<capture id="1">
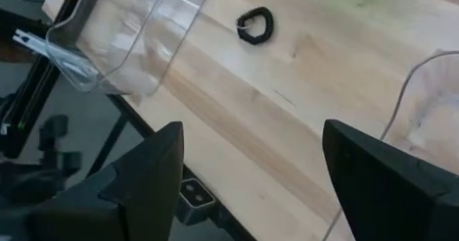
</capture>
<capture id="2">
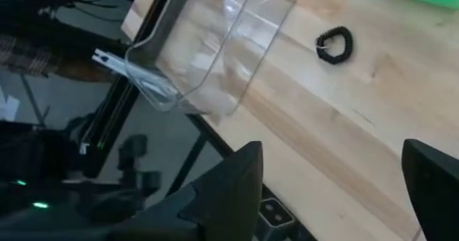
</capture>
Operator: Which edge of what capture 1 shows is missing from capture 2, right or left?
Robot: right
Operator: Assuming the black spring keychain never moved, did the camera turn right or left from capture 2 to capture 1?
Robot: right
